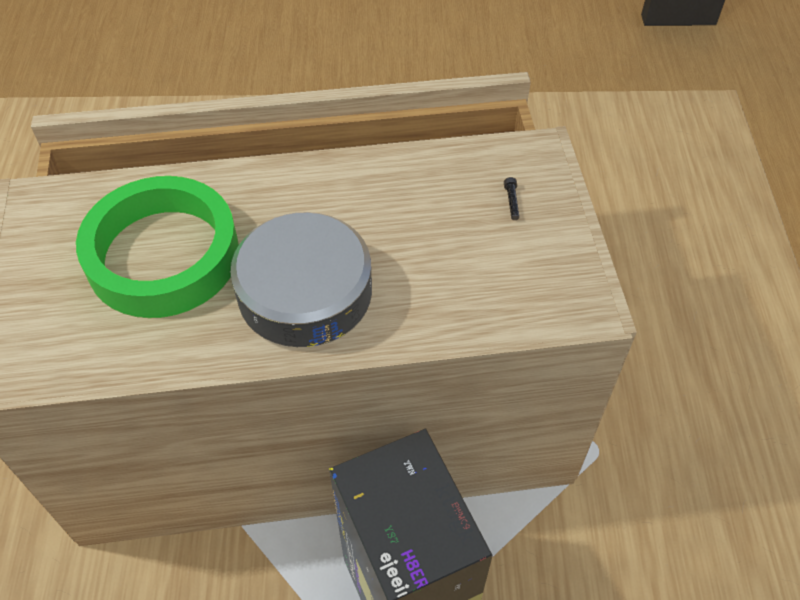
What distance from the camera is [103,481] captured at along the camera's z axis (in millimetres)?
596

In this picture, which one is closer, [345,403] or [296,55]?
[345,403]

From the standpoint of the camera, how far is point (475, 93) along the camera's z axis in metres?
0.68

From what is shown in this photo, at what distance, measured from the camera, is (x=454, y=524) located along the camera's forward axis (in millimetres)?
514

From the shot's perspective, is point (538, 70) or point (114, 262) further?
point (538, 70)

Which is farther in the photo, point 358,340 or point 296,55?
point 296,55

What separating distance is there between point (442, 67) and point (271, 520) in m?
1.95

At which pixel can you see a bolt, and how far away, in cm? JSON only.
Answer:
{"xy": [512, 197], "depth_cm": 58.9}

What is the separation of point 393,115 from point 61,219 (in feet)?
0.86

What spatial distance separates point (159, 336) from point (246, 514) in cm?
20.5

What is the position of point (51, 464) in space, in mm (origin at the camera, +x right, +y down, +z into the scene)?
(-228, 108, 566)

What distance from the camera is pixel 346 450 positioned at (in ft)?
1.99

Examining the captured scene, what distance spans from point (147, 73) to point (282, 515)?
2011mm

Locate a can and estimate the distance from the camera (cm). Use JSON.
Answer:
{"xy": [302, 279], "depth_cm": 51.4}

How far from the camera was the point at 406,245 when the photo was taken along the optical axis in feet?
1.88

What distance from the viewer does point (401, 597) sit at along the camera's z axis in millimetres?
490

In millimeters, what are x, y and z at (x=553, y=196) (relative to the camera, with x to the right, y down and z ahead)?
(106, -72, 599)

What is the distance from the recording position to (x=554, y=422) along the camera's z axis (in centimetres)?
61.4

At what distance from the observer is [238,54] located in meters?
2.47
